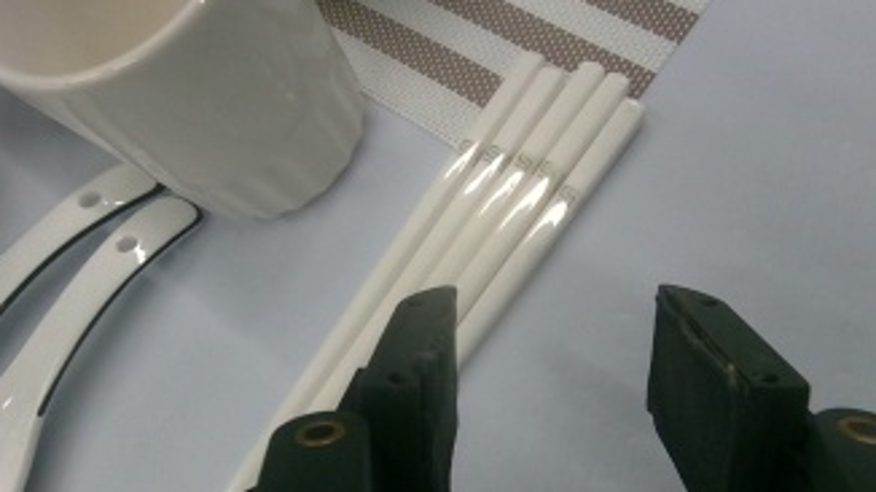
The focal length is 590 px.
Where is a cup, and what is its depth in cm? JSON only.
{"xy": [184, 63], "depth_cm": 11.0}
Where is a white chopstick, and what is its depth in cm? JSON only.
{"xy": [619, 130], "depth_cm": 15.5}
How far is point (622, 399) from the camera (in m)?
0.141
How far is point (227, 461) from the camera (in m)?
0.153
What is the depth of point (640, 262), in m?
0.150
